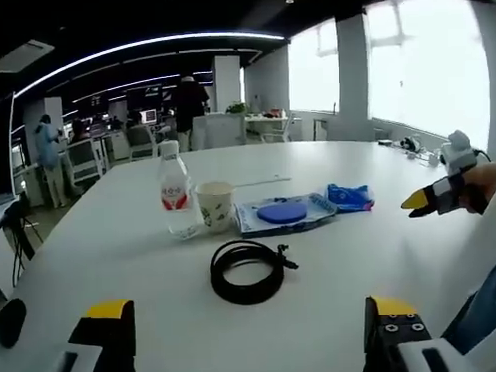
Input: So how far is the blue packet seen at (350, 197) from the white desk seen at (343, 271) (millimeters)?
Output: 251 mm
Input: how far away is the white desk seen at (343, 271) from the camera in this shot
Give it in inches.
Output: 11.3 in
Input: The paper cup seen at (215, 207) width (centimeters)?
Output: 5.7 cm
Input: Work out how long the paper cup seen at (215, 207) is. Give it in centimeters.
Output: 10.0 cm
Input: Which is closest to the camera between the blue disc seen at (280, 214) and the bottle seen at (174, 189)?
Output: the bottle
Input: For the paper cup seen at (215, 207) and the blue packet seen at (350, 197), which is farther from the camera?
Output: the blue packet
